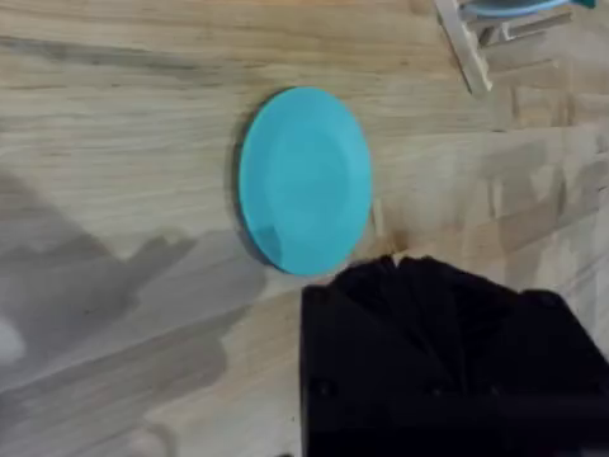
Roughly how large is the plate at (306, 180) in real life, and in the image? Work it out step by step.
Actual span ≈ 11.5 cm
Edges: (302, 86), (302, 276)
Span in pixels = 276 - 86 = 190 px
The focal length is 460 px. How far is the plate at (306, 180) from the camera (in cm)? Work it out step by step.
Distance from the camera = focal length · actual span / span in pixels = 460 · 11.5 / 190 = 27.8 cm
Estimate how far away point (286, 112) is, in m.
0.271
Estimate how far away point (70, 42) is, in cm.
19.5
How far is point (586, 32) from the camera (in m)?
0.652
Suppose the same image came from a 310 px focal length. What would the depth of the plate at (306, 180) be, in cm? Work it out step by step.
Distance from the camera = focal length · actual span / span in pixels = 310 · 11.5 / 190 = 18.8 cm
